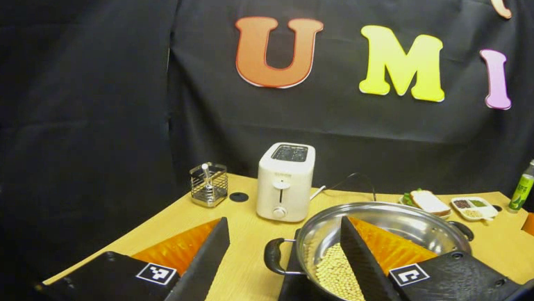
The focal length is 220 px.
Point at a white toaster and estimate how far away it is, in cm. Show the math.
Location: (288, 159)
Opposite edges: (258, 178), (311, 185)
Size in the image = sqrt((311 - 258)^2 + (185 - 178)^2) = 53 px
True size ≈ 11.5 cm
Distance from the camera = focal length * true size / size in the image = 220 * 11.5 / 53 = 47.7 cm
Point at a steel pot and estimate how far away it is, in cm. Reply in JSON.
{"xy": [393, 213], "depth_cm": 35.5}
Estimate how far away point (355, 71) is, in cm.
72.3
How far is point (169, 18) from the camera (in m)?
0.68
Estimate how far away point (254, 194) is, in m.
0.59
